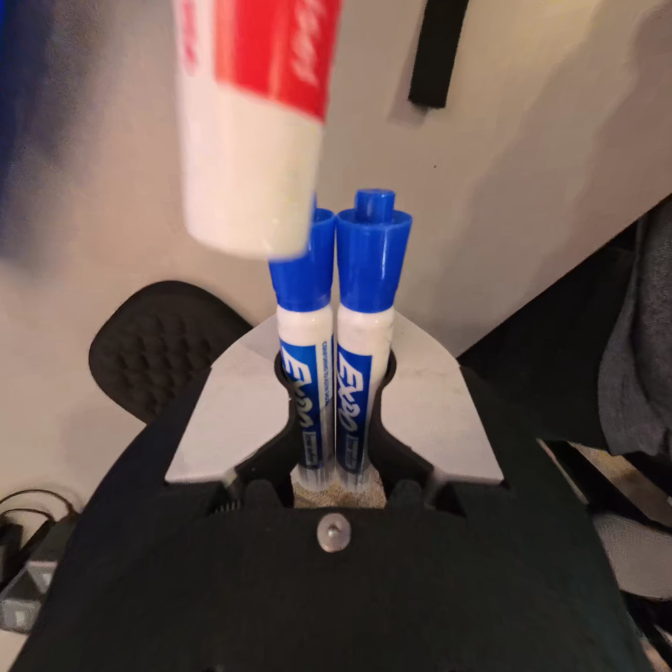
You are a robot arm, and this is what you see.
the point at (x=369, y=7) range from camera:
14.7 centimeters
nearer to lens (the point at (x=15, y=342) / the point at (x=73, y=222)):
The point at (x=73, y=222)
the point at (x=583, y=207) distance to camera:
19.2 centimeters
farther from camera (the point at (x=139, y=189) vs the point at (x=389, y=294)):
The point at (x=139, y=189)
depth at the point at (x=406, y=392):
8.1 centimeters
the point at (x=73, y=222) to the point at (x=139, y=189) straight line:
5.2 centimeters
est. distance the point at (x=406, y=392) to the point at (x=389, y=294):
2.9 centimeters
line length the point at (x=583, y=207) to the point at (x=369, y=7):
17.9 centimeters
